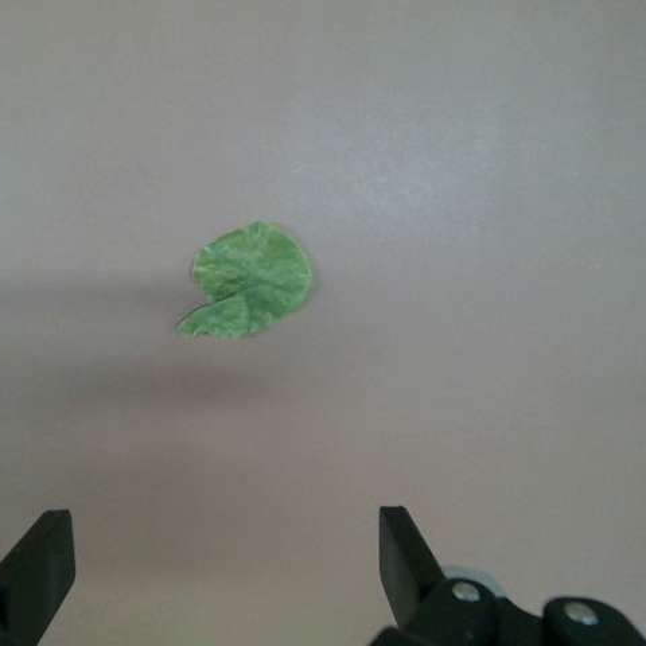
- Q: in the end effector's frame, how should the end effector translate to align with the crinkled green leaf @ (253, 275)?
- Right: 0.6 centimetres and up: 6.7 centimetres
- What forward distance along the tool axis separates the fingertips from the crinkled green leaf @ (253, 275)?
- 37.2 centimetres
